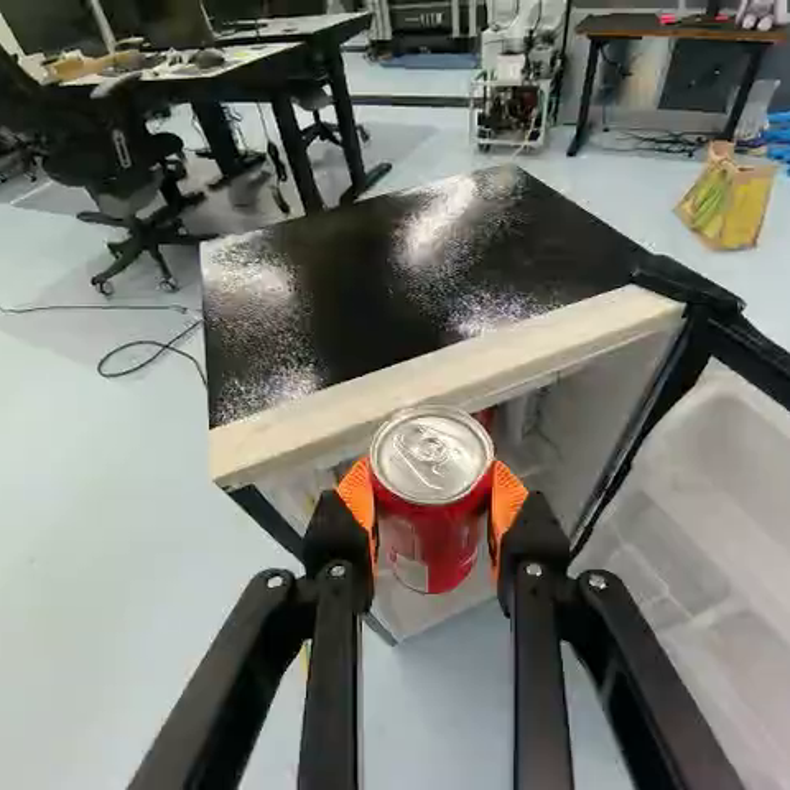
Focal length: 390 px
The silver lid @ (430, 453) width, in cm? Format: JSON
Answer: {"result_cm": 5.2}
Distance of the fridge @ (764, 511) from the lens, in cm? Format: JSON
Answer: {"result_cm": 37.2}
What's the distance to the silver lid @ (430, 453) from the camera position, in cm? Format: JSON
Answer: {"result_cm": 17.0}
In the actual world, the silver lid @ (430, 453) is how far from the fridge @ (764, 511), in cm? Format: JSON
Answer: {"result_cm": 38.4}
